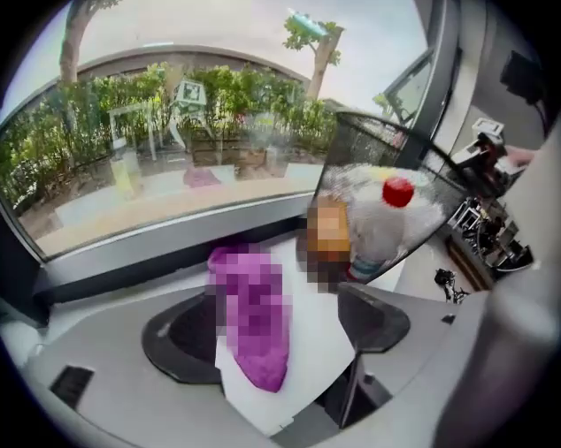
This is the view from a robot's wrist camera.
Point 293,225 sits 341 mm from the camera.
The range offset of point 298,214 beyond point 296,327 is 135 mm.
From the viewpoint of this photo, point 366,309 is 52 mm away.
